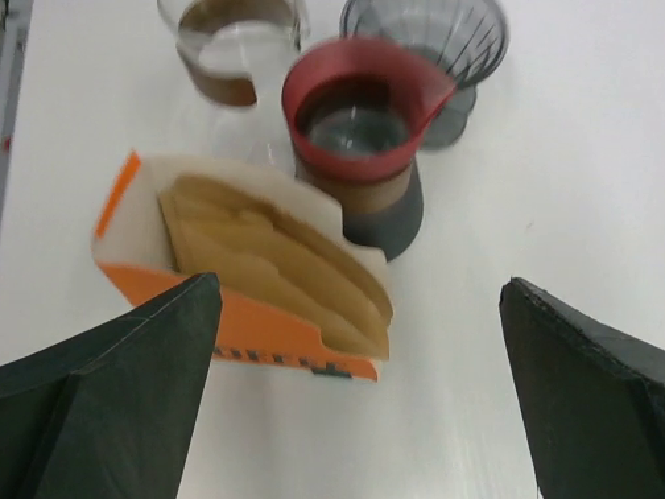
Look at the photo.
The camera is separated from the coffee filter at (272, 255) by 25.1 centimeters.
The distance separating the dripper at (433, 31) and the counter at (611, 106) is roughly 15.3 centimeters.
Out of pixel (144, 470) and the counter at (611, 106), closest to the camera is pixel (144, 470).
